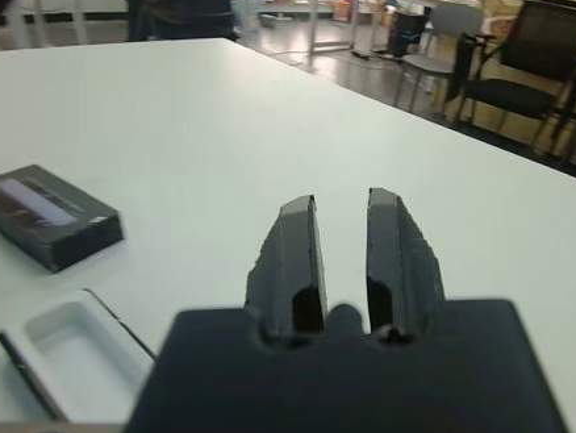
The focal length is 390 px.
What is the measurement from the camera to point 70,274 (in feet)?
0.971

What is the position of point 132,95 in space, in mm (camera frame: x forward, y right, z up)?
(601, -218, 173)

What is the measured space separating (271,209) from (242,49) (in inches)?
24.69

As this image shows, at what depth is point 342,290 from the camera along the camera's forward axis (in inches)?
11.54

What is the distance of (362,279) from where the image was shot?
1.000ft

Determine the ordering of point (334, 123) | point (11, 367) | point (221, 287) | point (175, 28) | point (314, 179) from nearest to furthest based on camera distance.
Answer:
point (11, 367) < point (221, 287) < point (314, 179) < point (334, 123) < point (175, 28)

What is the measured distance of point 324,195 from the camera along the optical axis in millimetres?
406

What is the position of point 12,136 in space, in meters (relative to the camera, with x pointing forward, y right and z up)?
(0.464, -0.289, 0.085)

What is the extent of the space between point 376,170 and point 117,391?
34.3 centimetres

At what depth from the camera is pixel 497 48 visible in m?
2.037

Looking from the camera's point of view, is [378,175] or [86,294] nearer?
[86,294]

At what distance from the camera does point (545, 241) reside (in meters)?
0.360

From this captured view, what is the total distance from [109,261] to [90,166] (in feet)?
0.504

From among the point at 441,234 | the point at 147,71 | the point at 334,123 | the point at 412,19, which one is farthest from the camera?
the point at 412,19

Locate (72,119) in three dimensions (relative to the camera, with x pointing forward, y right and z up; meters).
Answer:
(0.514, -0.253, 0.116)

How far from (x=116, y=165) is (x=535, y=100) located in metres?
2.020

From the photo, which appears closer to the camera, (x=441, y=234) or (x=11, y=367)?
(x=11, y=367)

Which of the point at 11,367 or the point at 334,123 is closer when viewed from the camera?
the point at 11,367

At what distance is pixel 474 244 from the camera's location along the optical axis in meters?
0.350

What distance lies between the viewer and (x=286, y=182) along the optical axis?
42.7 centimetres

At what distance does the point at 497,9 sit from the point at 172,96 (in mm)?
2502

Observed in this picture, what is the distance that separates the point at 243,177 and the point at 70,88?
0.333m

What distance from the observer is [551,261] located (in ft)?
1.101
